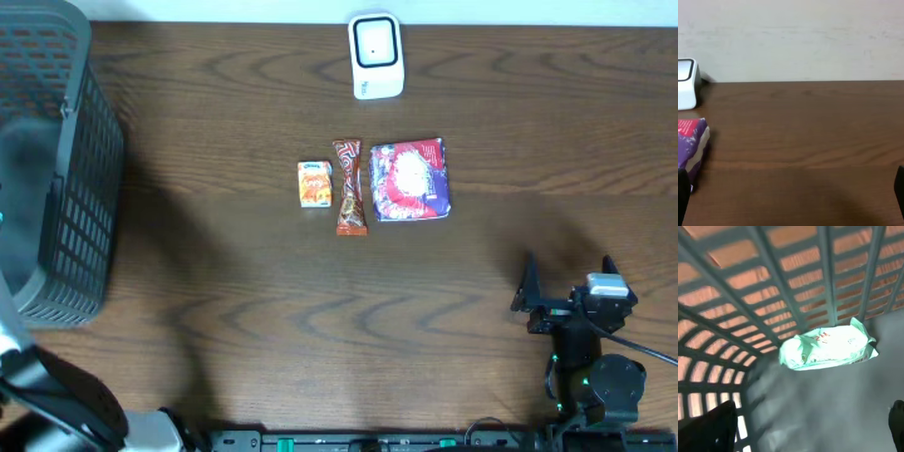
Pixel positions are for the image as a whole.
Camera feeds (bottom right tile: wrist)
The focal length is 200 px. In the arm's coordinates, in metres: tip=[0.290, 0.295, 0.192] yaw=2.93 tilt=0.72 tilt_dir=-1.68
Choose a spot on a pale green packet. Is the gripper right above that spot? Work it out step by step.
Pale green packet: pixel (828, 345)
Going straight down, the gripper lands at: (823, 400)
Error right in the image ≈ 0.008 m
Error up in the image ≈ 0.063 m
Image right, in the arm's axes = (cos(yaw), sin(yaw)) = (cos(2.93), sin(2.93)) = (-0.978, 0.210)
Image up, in the arm's axes = (-sin(yaw), cos(yaw)) = (-0.210, -0.978)
Move = error right * image right + error up * image up = 0.008 * (-0.978, 0.210) + 0.063 * (-0.210, -0.978) = (-0.021, -0.060) m
Target = tip + move = (0.290, 0.295) + (-0.021, -0.060) = (0.269, 0.235) m
Length of the move = sqrt((-0.021)^2 + (-0.060)^2) = 0.064 m
Lined up (within 0.02 m)? 0.064 >= 0.02, so no
